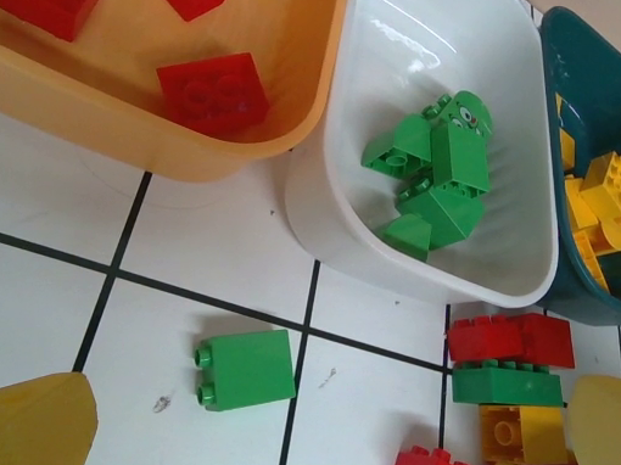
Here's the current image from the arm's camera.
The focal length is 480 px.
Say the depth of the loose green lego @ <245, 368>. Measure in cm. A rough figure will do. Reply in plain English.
Along the camera's viewing axis, the loose green lego @ <245, 368> is 22 cm out.
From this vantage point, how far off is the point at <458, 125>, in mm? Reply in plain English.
The point at <458, 125> is at a depth of 313 mm.
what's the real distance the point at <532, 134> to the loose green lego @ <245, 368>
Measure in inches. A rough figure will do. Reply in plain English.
The distance separating the point at <532, 134> and the loose green lego @ <245, 368> is roughly 9 in.
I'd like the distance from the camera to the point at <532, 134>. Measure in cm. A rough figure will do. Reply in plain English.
From the viewpoint of this photo, the point at <532, 134> is 32 cm away.
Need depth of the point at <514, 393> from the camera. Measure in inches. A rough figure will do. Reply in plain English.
Relative to the camera, the point at <514, 393> sits at a depth of 11 in.
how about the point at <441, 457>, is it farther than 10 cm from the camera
Yes.
